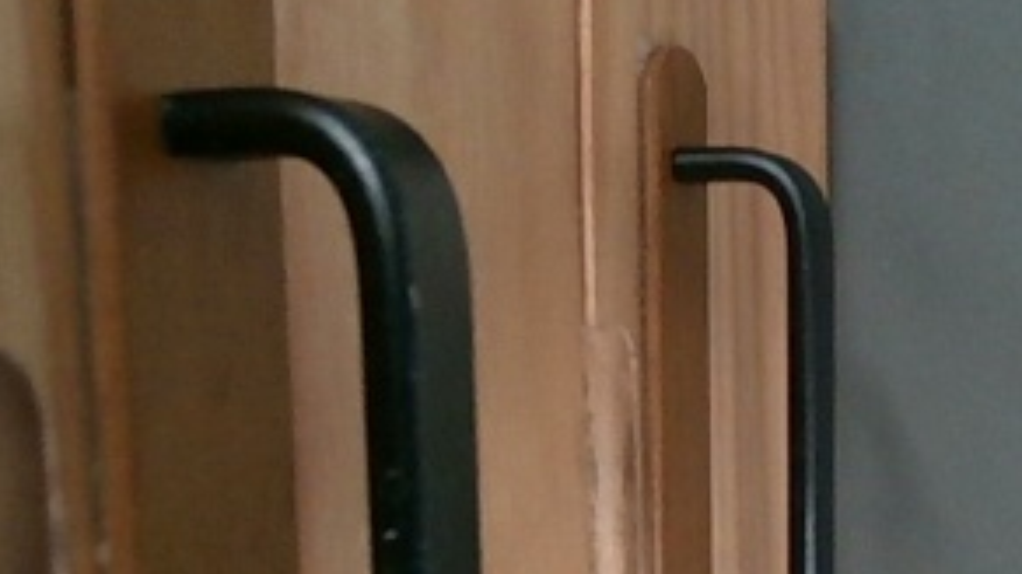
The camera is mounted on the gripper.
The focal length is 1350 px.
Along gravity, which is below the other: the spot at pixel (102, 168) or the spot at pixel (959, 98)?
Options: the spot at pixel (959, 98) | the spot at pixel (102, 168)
the spot at pixel (959, 98)

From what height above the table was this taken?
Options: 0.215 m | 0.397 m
0.397 m

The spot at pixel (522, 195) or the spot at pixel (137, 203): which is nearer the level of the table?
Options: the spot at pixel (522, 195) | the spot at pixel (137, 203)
the spot at pixel (522, 195)

